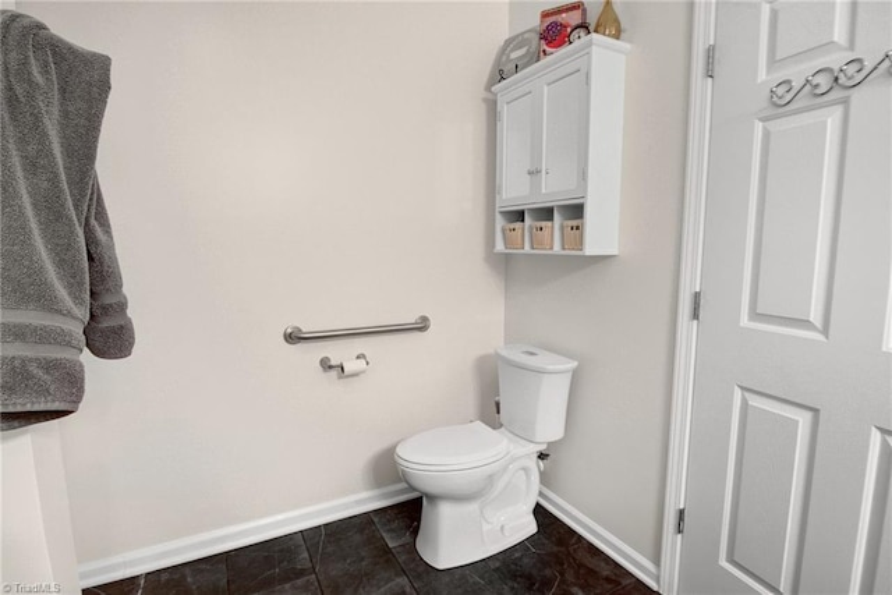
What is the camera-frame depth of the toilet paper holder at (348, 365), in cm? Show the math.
Edge pixels: (320, 366), (369, 363)
True span parallel to the image plane ≈ 20.4 cm
Span in the image = √((369 - 320)² + (366 - 363)²) = 49 px
Focal length ≈ 460 px
Distance from the camera = focal length · true span / span in the image = 460 · 20.4 / 49 = 191.5 cm
